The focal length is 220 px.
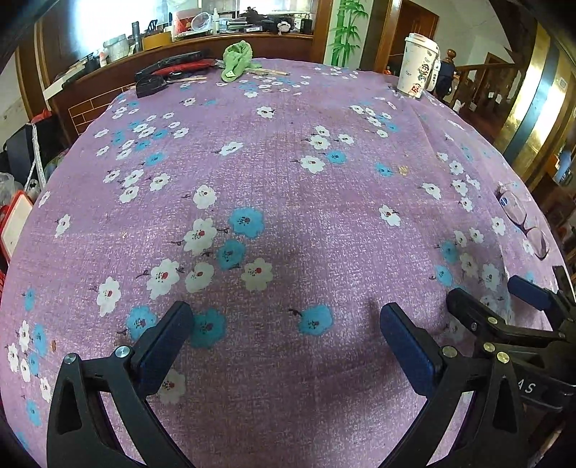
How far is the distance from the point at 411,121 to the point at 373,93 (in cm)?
13.0

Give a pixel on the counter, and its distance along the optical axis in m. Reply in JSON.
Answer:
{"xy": [288, 151], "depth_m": 0.199}

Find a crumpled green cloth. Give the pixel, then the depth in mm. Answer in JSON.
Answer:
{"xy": [236, 59], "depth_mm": 343}

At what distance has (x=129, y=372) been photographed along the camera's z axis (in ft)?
0.168

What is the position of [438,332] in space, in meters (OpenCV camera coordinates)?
(0.101, 0.062, 0.112)

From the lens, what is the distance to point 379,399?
9.0 centimetres

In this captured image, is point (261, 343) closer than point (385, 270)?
Yes

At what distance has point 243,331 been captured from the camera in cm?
10.9

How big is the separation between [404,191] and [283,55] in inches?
27.42

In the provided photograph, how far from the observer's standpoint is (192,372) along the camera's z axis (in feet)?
0.304

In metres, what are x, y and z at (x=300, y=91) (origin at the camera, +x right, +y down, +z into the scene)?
(0.022, -0.250, 0.312)

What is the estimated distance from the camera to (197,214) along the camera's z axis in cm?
14.9

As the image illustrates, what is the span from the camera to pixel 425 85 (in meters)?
0.380

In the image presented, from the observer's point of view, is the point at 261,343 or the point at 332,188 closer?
the point at 261,343

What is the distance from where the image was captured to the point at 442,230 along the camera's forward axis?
0.164 m

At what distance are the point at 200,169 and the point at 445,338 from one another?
0.233 m

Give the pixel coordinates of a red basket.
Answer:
[13,223]

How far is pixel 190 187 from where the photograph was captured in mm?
164

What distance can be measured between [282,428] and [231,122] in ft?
0.921

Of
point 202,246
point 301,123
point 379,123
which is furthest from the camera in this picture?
point 379,123
